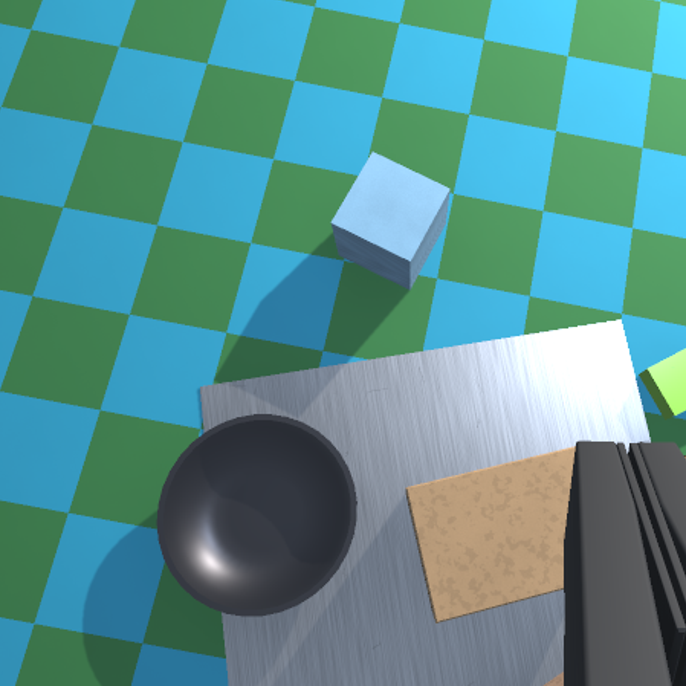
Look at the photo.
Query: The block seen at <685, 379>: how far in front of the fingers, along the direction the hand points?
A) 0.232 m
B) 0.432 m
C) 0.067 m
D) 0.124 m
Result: A) 0.232 m
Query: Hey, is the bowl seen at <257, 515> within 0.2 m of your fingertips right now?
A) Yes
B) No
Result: B) No
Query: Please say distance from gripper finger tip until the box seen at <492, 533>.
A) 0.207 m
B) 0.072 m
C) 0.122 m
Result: A) 0.207 m
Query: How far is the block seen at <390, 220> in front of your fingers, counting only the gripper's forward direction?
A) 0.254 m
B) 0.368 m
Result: A) 0.254 m
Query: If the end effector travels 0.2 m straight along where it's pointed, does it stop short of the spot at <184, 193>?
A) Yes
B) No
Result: A) Yes
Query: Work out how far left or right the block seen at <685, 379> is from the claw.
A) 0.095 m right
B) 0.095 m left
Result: A) 0.095 m right
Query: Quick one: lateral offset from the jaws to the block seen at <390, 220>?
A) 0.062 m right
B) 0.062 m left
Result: B) 0.062 m left
